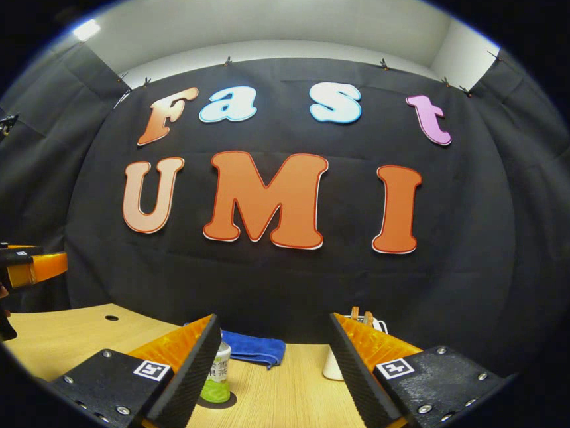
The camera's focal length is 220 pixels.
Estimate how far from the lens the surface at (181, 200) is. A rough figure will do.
~0.63 metres

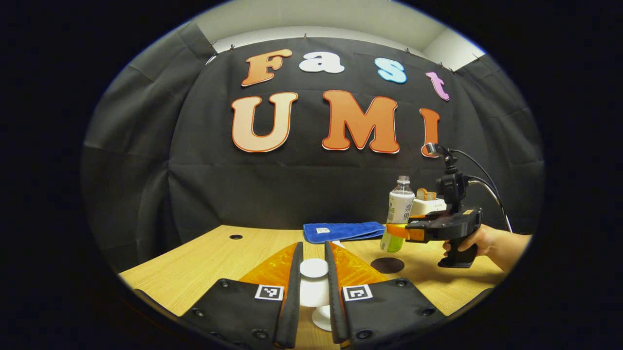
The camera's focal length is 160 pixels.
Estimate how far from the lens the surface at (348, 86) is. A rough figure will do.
~0.62 metres

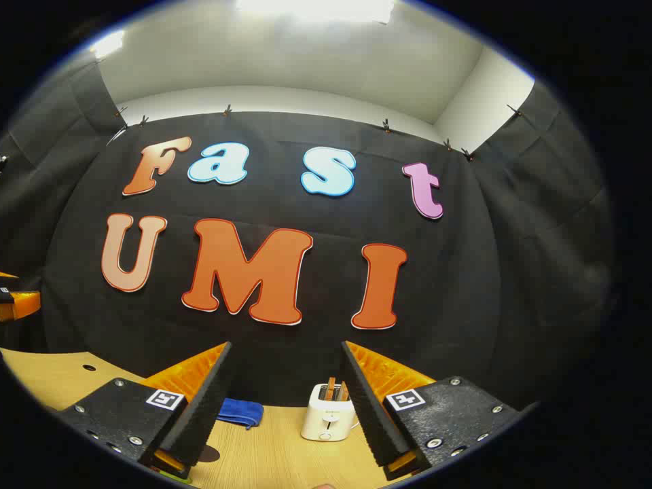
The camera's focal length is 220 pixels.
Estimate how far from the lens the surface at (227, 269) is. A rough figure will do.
~0.56 metres

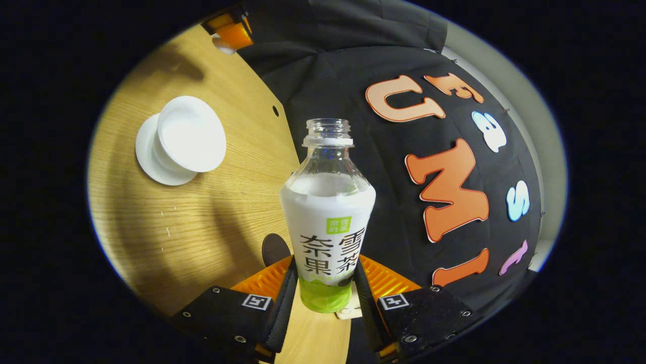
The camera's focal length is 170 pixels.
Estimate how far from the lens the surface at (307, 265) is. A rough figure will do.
~0.10 metres

